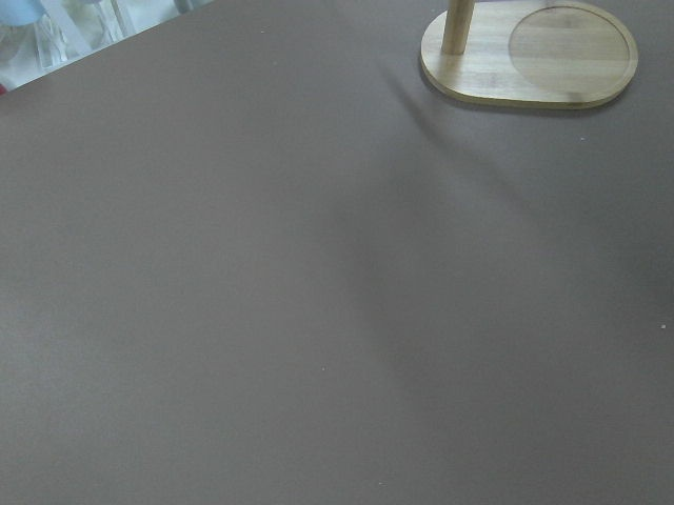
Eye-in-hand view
Tell me the distance from the viewpoint to point [621, 387].
[a] 0.177 metres [b] 0.081 metres [c] 0.387 metres [d] 0.037 metres

[c] 0.387 metres

How far is point [414, 67] from me, looking through this camera?
[a] 2.185 metres [b] 0.255 metres [c] 0.521 metres [d] 1.067 metres

[c] 0.521 metres

Point [304, 315] is how far from the camera?
[a] 0.430 metres [b] 0.215 metres

[a] 0.430 metres

What depth would a depth sensor at the camera report for point [258, 340]?
[a] 0.424 metres [b] 0.689 metres

[a] 0.424 metres

Which sits further from the lens, point [309, 290] or point [422, 55]?
[a] point [422, 55] [b] point [309, 290]

[a] point [422, 55]

Guess how far point [277, 135] is from the lens.
[a] 0.503 metres [b] 0.249 metres [c] 0.354 metres [d] 0.175 metres

[a] 0.503 metres

